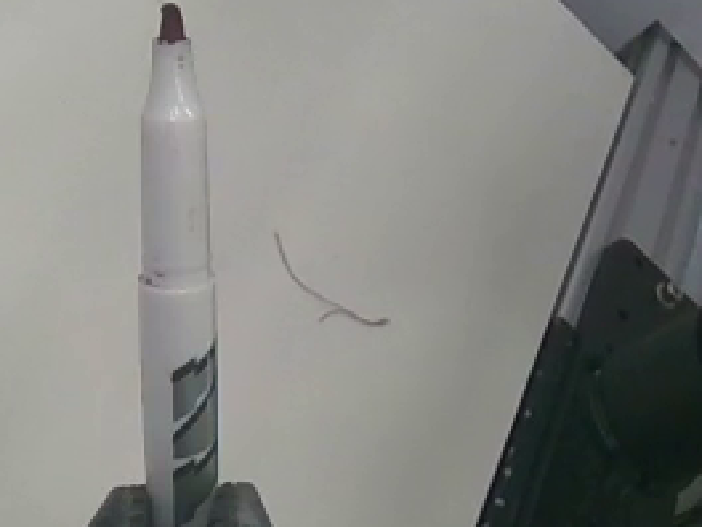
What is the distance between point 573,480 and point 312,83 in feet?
0.647

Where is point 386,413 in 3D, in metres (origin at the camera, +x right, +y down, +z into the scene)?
(0.013, 0.057, 0.391)

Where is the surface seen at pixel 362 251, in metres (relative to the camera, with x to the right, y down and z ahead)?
(0.004, -0.004, 0.422)

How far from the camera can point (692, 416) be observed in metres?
0.416

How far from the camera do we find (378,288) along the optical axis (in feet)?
1.371

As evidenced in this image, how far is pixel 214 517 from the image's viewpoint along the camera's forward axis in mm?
132

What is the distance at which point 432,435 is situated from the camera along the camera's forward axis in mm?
401

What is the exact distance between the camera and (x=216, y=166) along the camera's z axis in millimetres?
392

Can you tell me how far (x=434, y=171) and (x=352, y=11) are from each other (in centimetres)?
8.5

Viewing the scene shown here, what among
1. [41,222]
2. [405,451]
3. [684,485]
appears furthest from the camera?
[684,485]

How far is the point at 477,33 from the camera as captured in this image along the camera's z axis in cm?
54.8

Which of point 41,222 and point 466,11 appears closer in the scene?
point 41,222

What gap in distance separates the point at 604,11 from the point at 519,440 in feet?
1.117

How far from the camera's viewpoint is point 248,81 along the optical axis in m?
0.424

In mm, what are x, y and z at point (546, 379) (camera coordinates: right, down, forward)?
(83, 50, 452)

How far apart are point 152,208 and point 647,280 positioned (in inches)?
17.15

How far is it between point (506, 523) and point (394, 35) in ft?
0.764

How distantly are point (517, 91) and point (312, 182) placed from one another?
0.169 metres

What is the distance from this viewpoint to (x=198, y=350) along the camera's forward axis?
0.425ft

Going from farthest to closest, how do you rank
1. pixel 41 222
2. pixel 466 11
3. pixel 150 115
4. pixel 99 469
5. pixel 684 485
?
1. pixel 466 11
2. pixel 684 485
3. pixel 41 222
4. pixel 99 469
5. pixel 150 115

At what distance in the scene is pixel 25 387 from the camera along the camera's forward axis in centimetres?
30.1

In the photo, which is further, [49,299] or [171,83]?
[49,299]

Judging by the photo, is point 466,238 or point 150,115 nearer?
point 150,115
